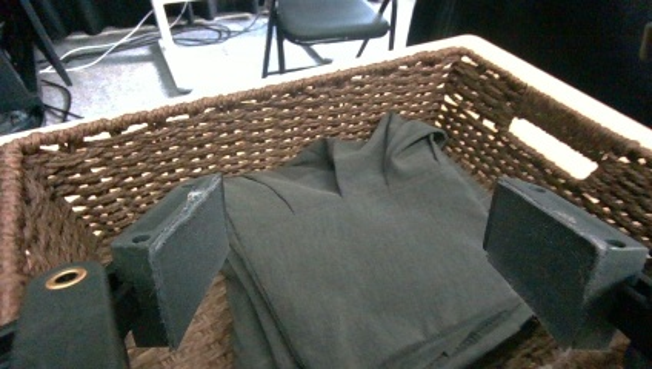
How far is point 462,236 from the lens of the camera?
26.1cm

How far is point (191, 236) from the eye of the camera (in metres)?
0.08

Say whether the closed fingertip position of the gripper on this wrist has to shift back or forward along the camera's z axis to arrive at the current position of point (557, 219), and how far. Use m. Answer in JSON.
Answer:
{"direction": "back", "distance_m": 0.040}

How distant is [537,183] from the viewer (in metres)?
0.32

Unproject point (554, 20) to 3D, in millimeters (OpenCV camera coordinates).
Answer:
(817, -588, 1185)

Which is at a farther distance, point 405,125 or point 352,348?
point 405,125

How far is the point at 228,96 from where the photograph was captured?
24.9cm

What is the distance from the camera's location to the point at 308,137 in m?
0.32

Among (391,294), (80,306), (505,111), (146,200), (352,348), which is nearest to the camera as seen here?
(80,306)

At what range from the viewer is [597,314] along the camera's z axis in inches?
2.67

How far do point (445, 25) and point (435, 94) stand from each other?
4.457ft

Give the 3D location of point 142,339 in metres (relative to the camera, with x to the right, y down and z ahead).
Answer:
(-0.038, 0.032, 0.069)

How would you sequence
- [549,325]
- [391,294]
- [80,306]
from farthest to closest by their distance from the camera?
1. [391,294]
2. [549,325]
3. [80,306]

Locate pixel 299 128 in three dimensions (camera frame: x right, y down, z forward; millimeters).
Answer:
(-25, -52, 305)

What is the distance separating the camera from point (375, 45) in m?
1.80

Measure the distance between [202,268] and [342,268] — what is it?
0.17m

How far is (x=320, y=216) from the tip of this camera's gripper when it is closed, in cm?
14.3

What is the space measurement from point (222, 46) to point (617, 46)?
68.25 inches

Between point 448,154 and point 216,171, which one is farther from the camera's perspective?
point 448,154

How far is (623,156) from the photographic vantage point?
0.25 metres

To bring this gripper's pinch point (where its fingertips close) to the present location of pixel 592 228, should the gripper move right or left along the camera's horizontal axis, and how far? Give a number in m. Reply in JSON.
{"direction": "right", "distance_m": 0.046}

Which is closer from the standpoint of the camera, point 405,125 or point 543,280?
point 543,280

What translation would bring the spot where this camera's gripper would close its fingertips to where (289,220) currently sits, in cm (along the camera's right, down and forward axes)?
(-3.6, 1.8, 12.8)

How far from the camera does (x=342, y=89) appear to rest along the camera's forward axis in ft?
0.98

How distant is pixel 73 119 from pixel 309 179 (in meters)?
1.48

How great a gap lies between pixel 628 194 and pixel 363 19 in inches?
41.11

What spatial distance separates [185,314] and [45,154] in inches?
7.92
